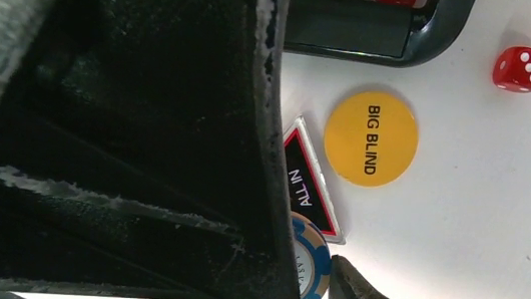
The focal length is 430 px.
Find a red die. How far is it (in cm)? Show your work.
Location: (520, 68)
Edge pixels: (519, 46), (519, 91)
Span in pixels = 91 − 46 = 45 px
Physical span ≈ 2.1 cm
Distance = focal length × physical span / span in pixels = 430 × 2.1 / 45 = 20.1 cm
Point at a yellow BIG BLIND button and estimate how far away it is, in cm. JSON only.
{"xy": [372, 138], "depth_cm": 21.9}
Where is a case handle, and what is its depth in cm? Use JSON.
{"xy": [361, 38], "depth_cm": 19.7}
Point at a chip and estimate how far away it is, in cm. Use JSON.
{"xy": [314, 275], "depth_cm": 14.3}
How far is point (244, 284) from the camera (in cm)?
9.8
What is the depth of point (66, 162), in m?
0.065
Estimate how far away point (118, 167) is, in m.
0.070
